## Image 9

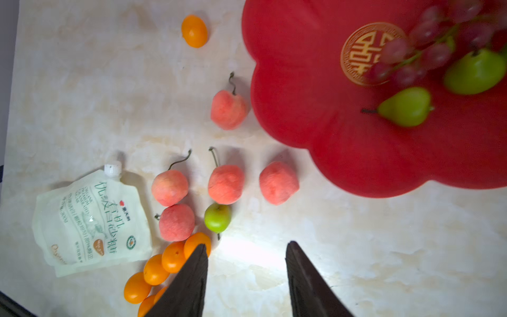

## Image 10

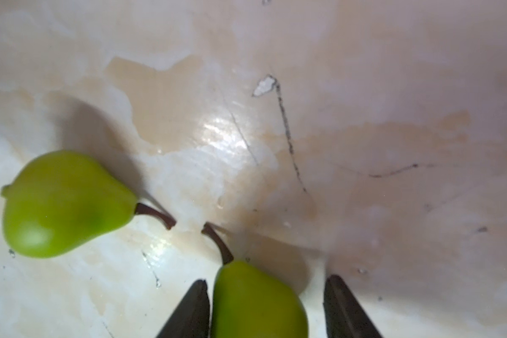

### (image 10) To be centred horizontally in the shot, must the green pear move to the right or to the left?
Right.

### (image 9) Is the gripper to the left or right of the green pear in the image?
Left.

